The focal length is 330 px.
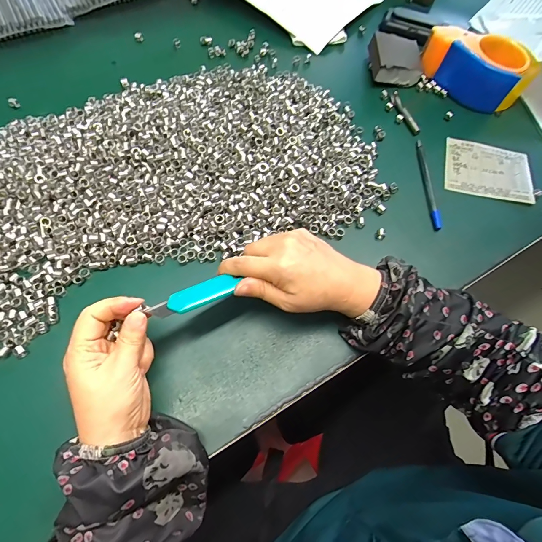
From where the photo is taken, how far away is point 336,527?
1.009ft

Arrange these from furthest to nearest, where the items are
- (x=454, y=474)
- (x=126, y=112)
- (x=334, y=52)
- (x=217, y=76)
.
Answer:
(x=334, y=52)
(x=217, y=76)
(x=126, y=112)
(x=454, y=474)

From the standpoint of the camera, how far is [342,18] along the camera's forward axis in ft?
1.800

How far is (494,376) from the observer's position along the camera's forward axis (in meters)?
0.294

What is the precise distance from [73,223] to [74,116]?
173mm

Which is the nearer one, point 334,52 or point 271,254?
point 271,254

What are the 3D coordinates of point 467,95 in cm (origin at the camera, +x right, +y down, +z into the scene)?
(31.1, -27.7, 52.5)

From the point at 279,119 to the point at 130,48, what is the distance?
0.964ft

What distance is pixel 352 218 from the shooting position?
40.3 centimetres

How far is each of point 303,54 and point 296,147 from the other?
22.0 centimetres

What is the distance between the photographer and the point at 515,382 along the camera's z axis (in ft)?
0.908

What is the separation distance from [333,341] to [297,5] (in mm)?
570

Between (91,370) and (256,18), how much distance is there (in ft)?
1.997

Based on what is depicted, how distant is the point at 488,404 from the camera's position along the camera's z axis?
0.298 meters

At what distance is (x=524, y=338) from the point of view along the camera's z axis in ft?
0.963

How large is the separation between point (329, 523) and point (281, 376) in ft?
0.485

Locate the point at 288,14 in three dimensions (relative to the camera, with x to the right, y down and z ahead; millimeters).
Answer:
(29, -431, 557)

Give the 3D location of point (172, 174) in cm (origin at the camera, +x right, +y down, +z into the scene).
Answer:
(-11.7, -11.5, 39.6)

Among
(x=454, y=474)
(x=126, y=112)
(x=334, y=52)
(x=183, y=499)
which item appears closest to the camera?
(x=183, y=499)

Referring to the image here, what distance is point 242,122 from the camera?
43.3cm

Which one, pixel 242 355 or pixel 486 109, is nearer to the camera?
pixel 242 355

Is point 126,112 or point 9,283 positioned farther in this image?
point 126,112

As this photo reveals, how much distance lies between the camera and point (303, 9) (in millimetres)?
560
